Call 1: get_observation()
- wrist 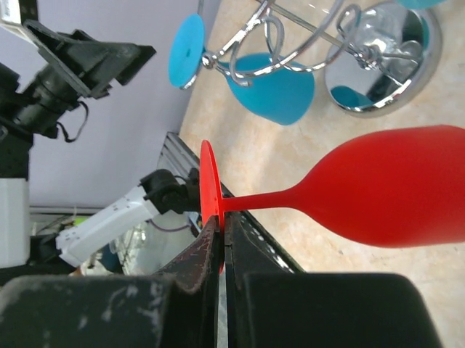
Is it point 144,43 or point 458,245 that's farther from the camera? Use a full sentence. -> Comparing point 458,245 and point 144,43, the more distant object is point 144,43.
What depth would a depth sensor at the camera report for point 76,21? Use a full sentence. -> From the lens, point 76,21 is about 25.2 inches away.
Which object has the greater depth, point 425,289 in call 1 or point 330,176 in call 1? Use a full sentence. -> Between point 425,289 in call 1 and point 330,176 in call 1, the more distant from the lens is point 425,289 in call 1.
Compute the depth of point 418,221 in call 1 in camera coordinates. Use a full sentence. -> The distance from the camera to point 418,221 in call 1 is 6.1 inches.
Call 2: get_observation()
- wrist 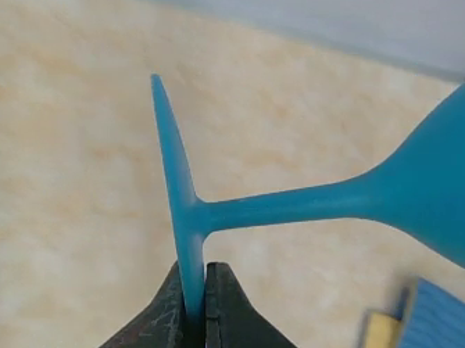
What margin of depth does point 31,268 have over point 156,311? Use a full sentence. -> Relative to the camera, point 31,268 is deeper than point 156,311 by 13.1 inches.
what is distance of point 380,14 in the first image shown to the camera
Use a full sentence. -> Point 380,14 in the first image shown appears at a camera distance of 14.1 inches.
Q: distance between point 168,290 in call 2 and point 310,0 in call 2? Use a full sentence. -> Point 310,0 in call 2 lies at a distance from point 168,290 in call 2 of about 19.0 inches.
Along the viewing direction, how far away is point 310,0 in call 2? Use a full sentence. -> Relative to the camera, point 310,0 in call 2 sits at a depth of 21.4 inches.
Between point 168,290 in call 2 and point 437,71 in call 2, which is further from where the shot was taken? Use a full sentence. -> From the camera's viewpoint, the farther of point 437,71 in call 2 and point 168,290 in call 2 is point 437,71 in call 2.
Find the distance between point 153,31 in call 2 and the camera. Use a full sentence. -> The camera is separated from point 153,31 in call 2 by 20.3 inches.
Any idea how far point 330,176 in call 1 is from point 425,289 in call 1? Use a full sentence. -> The Euclidean distance from point 330,176 in call 1 to point 425,289 in call 1 measures 9.8 inches.
